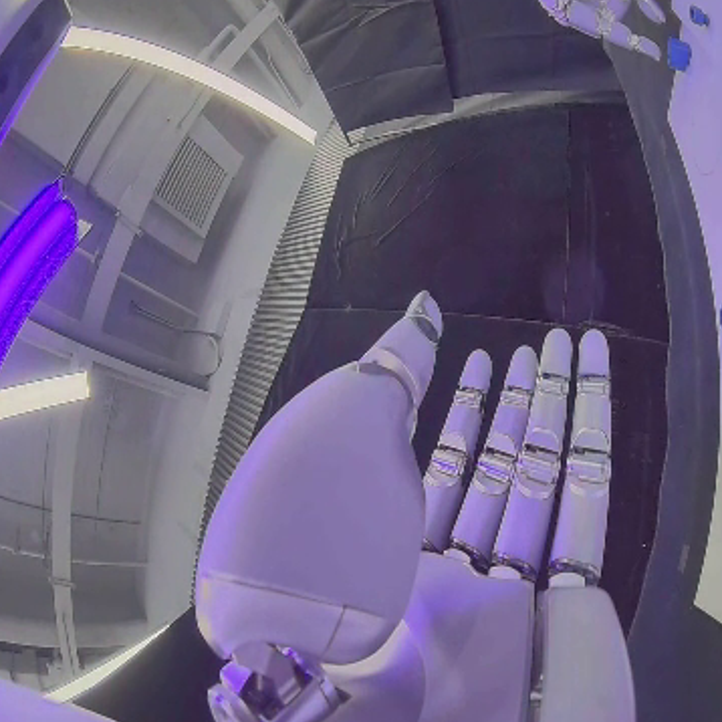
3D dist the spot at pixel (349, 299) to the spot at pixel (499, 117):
933 mm
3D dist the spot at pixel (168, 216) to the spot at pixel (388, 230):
1835 mm
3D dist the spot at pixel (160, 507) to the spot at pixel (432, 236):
2546 mm
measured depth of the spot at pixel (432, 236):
984 mm
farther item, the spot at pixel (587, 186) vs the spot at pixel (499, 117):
The spot at pixel (499, 117)
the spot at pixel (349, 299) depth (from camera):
1172 mm
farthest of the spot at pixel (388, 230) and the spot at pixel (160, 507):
The spot at pixel (160, 507)
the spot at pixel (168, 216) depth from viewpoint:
1801 mm
